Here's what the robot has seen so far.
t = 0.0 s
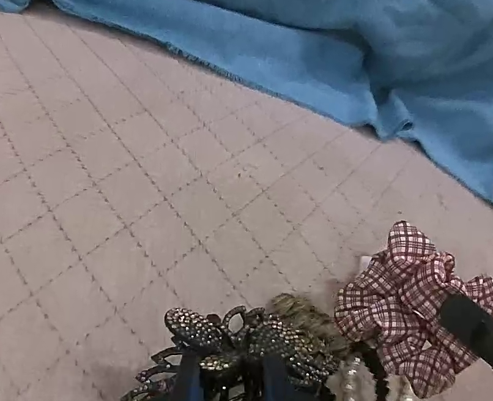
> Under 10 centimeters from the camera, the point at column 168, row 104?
No
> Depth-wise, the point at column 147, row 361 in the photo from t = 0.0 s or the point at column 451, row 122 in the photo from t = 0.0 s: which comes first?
point at column 147, row 361 in the photo from t = 0.0 s
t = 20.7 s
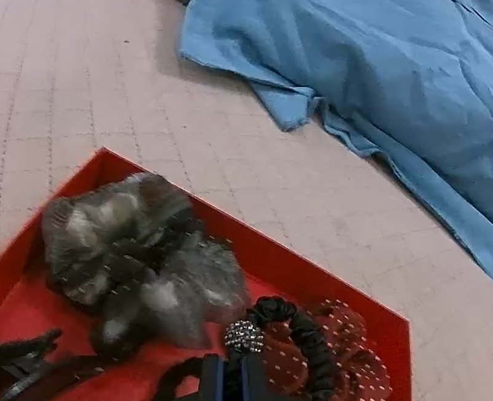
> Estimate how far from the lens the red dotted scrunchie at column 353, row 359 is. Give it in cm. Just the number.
19.2
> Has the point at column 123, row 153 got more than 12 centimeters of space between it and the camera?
Yes
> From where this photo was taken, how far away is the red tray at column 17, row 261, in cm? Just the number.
15.2
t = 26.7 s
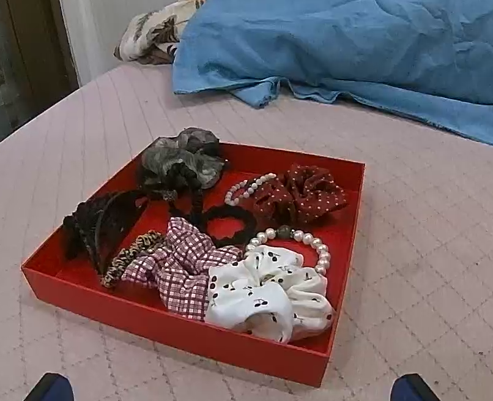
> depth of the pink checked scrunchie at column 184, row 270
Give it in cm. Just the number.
26.4
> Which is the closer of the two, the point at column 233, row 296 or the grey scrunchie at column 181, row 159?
point at column 233, row 296
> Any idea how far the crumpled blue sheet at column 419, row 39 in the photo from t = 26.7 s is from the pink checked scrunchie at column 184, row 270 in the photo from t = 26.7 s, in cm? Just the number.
52.2
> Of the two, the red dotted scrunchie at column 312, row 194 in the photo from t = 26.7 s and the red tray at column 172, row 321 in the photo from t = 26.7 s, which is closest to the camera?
red tray
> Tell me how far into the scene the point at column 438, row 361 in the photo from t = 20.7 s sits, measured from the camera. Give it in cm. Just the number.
27.4
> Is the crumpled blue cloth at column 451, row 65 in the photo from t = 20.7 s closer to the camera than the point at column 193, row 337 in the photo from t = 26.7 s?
No
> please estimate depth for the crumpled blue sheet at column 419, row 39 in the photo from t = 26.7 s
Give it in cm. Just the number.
52.6
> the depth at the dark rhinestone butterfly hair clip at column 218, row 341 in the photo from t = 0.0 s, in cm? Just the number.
12.3
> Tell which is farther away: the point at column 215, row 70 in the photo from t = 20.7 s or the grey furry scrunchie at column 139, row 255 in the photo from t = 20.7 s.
point at column 215, row 70 in the photo from t = 20.7 s
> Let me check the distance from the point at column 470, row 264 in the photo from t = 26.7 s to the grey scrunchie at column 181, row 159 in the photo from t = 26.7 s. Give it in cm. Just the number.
28.0
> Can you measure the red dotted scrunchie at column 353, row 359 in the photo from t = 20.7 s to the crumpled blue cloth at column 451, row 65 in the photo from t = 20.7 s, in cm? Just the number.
44.9
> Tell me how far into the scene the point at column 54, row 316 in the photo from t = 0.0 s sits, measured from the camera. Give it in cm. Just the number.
15.9
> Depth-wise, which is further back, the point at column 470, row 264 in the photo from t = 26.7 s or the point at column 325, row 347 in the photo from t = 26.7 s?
point at column 470, row 264 in the photo from t = 26.7 s
